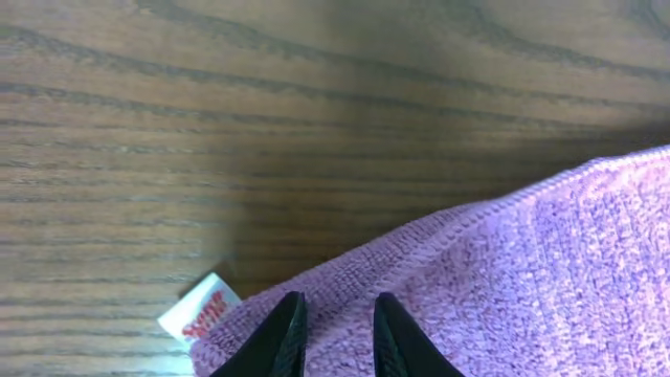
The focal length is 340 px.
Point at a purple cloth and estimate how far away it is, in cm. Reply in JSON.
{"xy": [527, 273], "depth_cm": 12.0}
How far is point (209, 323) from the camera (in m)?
0.110
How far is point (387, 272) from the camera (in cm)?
11.1
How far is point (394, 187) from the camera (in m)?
0.122
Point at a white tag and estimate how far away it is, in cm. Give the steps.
Location: (194, 315)
Opposite edges: (171, 334), (228, 286)
Apparent span = sqrt((228 - 171)**2 + (334 - 286)**2) = 75 px
Real span ~ 2.3 cm
Distance = focal length * real span / apparent span = 340 * 2.3 / 75 = 10.4 cm
